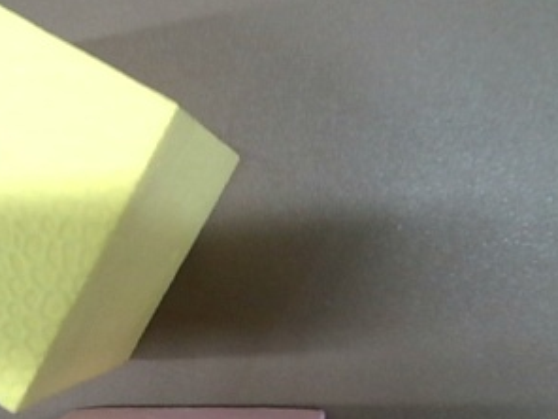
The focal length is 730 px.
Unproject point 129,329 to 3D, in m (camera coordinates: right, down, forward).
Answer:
(-0.035, 0.028, 0.166)

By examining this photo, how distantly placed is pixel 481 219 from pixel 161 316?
0.08m

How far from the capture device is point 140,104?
12.2 centimetres

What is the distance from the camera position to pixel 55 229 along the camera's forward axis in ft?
0.40

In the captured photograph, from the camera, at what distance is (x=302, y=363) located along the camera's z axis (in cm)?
17.6

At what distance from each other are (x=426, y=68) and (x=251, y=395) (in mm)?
87

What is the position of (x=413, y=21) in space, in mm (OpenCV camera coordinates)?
(30, -42, 176)

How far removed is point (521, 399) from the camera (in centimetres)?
17.0

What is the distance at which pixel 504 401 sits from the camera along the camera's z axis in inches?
6.69

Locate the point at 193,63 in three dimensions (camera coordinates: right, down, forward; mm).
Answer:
(-21, -35, 182)

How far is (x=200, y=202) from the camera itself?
16.5 centimetres

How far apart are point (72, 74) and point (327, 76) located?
0.07 m

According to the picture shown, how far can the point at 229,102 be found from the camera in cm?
18.1

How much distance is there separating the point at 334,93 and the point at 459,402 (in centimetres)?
7.8

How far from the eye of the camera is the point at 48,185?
0.12 meters

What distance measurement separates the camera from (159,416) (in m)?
0.17

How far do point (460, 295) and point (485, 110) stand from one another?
0.139 feet

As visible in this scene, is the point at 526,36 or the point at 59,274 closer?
the point at 59,274

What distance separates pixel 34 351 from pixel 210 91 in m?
0.08

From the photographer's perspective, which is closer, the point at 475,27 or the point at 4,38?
the point at 4,38

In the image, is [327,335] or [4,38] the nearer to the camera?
[4,38]
